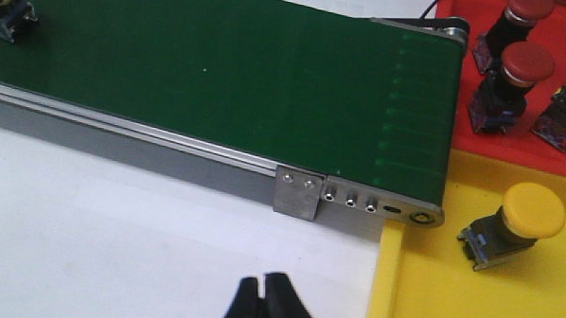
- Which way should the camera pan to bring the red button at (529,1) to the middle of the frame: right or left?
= right
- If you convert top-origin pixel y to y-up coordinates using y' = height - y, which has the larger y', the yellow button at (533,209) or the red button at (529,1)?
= the red button
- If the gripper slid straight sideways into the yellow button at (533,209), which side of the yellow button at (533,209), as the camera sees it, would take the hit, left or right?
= left
